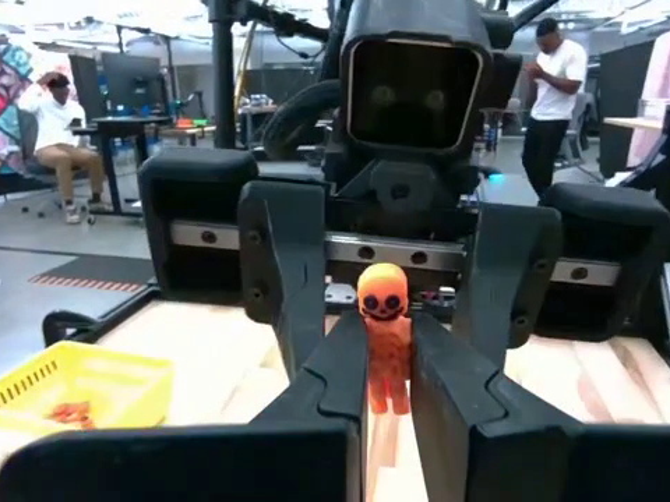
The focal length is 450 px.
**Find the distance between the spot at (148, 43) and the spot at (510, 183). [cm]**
504.9 cm

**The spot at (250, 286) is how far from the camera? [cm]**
16.4 cm

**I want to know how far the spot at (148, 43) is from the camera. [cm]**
508.9 cm

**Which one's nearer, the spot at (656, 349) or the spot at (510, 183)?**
the spot at (656, 349)

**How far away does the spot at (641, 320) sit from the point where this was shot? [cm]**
57.8 cm

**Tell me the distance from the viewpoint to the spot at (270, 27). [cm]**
109.4 cm

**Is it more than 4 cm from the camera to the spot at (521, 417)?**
yes

